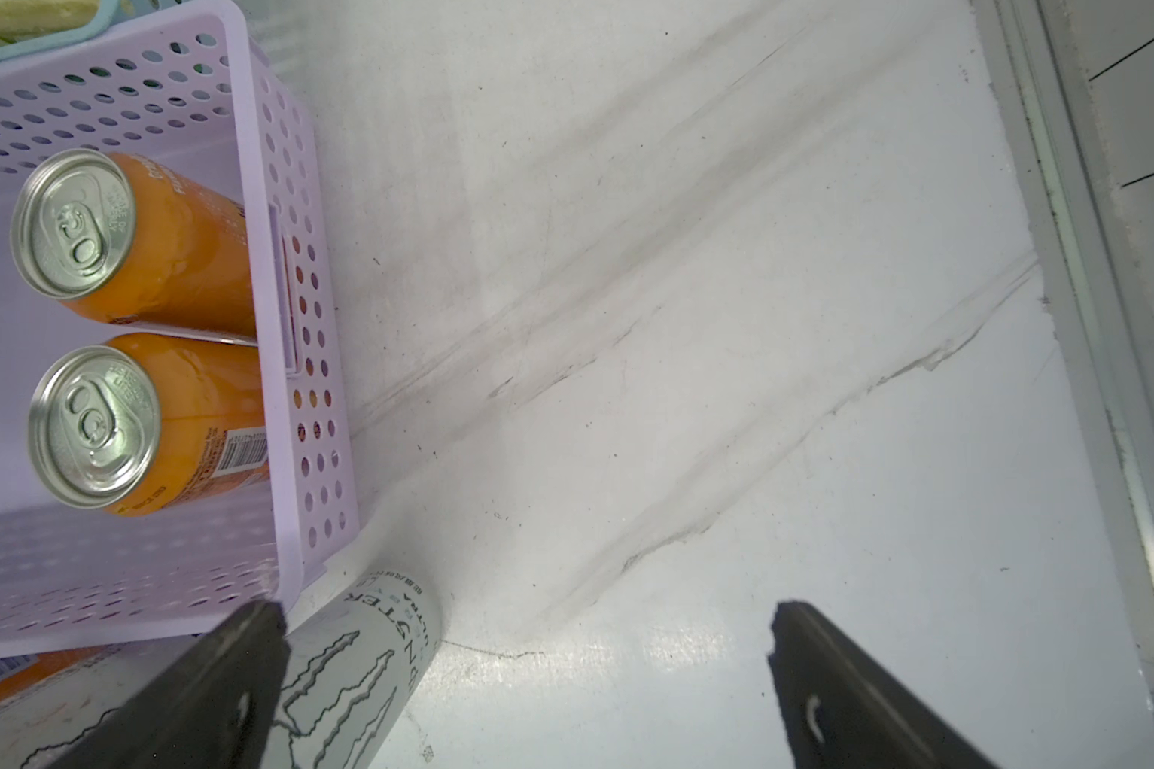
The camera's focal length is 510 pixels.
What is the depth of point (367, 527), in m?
0.281
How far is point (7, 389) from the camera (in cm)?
31.7
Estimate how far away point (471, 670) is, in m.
0.267
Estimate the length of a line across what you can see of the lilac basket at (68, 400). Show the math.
Actual size ≈ 25.3 cm
Edges: (27, 56), (97, 644)
Apparent size = √((97 - 27)² + (644 - 56)²) = 592 px
